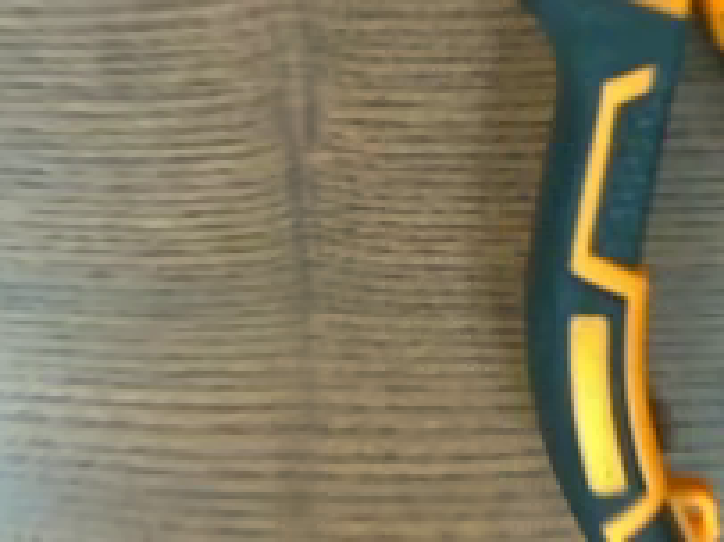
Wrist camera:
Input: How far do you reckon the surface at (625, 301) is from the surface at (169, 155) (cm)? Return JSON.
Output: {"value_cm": 6.6}
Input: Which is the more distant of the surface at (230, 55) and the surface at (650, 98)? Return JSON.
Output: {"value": "surface at (230, 55)"}
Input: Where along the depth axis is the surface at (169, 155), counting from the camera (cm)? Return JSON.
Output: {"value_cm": 16.4}
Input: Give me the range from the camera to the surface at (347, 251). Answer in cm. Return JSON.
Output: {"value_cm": 16.9}
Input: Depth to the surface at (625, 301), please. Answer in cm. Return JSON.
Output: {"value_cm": 14.7}
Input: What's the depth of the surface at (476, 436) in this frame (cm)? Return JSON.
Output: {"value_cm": 18.2}
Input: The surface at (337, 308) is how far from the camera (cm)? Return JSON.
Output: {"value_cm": 17.3}
